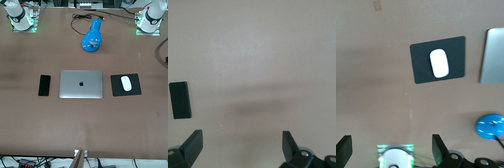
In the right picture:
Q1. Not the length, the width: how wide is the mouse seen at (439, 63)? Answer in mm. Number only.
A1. 64

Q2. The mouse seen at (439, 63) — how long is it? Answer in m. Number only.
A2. 0.113

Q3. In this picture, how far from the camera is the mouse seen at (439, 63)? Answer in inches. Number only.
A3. 20.6

